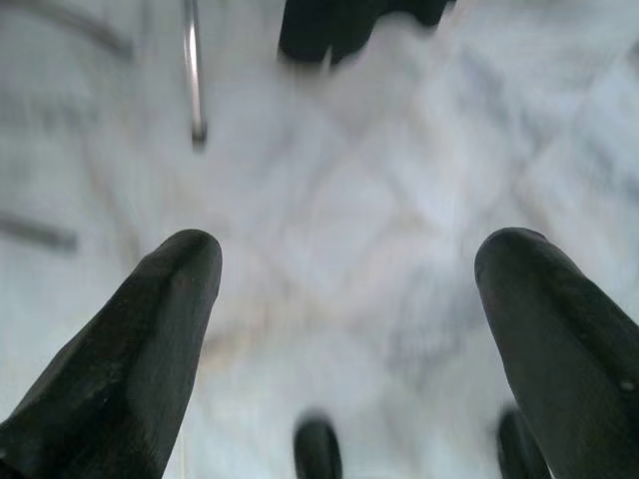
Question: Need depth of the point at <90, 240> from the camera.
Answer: The point at <90, 240> sits about 26.5 inches away.

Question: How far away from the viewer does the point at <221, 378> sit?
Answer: The point at <221, 378> sits about 24.7 inches away.

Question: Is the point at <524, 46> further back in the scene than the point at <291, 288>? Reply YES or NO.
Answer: YES

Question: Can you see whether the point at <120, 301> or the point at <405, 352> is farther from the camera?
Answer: I'd go with the point at <405, 352>.

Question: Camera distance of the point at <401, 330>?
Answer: Estimated at 26.2 inches.

